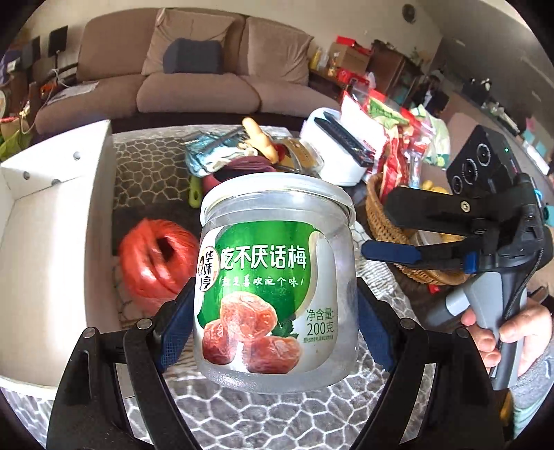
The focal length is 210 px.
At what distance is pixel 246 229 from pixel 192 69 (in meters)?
1.328

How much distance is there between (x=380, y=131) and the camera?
0.408m

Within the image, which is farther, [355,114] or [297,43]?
[297,43]

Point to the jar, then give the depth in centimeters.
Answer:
(277, 277), 6.8 centimeters

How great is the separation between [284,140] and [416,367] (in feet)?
1.474

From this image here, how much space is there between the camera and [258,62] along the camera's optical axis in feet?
3.880

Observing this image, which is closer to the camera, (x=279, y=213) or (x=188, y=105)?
(x=279, y=213)

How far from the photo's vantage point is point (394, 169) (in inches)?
16.41

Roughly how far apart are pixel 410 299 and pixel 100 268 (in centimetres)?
48.0

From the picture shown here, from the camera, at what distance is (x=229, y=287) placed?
0.222 ft

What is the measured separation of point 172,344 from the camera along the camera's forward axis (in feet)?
0.211

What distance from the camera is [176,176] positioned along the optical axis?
37.2cm

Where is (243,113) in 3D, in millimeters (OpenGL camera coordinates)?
(-162, 565, -988)

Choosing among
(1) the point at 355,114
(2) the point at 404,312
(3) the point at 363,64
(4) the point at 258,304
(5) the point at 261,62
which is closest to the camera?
(4) the point at 258,304

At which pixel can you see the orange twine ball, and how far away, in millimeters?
(157,263), 167 millimeters

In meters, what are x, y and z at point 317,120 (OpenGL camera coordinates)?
(0.103, 0.254, -0.478)

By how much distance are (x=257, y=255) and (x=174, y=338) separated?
0.047 metres

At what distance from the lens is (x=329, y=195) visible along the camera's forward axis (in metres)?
0.094

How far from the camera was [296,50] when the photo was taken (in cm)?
122.9
